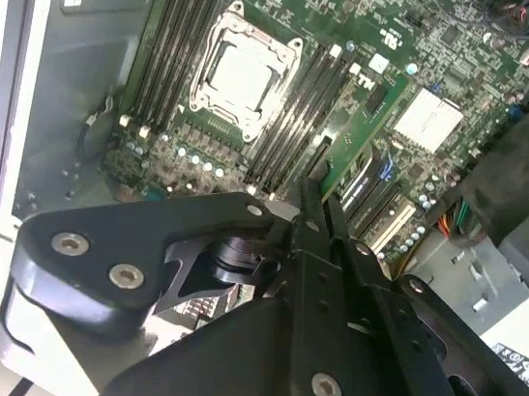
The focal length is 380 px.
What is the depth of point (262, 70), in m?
0.324
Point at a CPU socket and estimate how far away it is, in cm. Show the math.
Position in the image: (246, 71)
Edge pixels: (217, 115), (265, 33)
Apparent size = sqrt((265 - 217)^2 + (115 - 33)^2) = 95 px
Real size ≈ 8.2 cm
Distance = focal length * real size / apparent size = 380 * 8.2 / 95 = 32.8 cm
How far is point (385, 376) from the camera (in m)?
0.082
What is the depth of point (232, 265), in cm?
11.5
